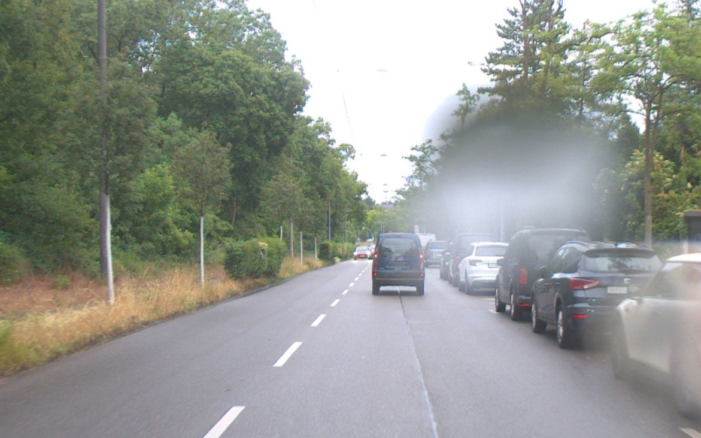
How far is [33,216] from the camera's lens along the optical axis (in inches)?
1295

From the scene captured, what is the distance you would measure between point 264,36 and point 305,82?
7565mm

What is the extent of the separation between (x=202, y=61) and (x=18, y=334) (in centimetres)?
5370

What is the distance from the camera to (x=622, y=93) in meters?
18.7

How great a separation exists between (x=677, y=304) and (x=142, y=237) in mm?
38785

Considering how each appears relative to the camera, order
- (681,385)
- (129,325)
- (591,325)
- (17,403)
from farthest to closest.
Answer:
(129,325), (591,325), (17,403), (681,385)

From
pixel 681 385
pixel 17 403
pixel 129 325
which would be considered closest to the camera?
pixel 681 385

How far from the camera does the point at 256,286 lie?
35748mm

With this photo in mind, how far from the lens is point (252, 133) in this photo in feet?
218

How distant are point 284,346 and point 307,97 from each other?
62.4 meters

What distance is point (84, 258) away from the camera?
36291 mm

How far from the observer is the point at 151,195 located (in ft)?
158

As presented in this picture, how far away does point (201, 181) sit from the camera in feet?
92.7

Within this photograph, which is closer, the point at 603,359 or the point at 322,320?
the point at 603,359

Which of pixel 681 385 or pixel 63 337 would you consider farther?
pixel 63 337

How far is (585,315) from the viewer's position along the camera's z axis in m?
13.7

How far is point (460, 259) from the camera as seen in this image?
35.6 meters

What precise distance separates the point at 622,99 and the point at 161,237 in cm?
2829

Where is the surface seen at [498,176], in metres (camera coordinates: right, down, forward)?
(10.01, -2.72, 64.82)

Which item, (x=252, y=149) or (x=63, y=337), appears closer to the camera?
(x=63, y=337)

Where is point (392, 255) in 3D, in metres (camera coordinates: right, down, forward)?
(1.25, 1.04, 28.72)

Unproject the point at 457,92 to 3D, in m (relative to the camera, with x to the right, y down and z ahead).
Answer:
(8.17, -9.21, 73.60)

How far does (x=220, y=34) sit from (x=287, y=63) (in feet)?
18.0
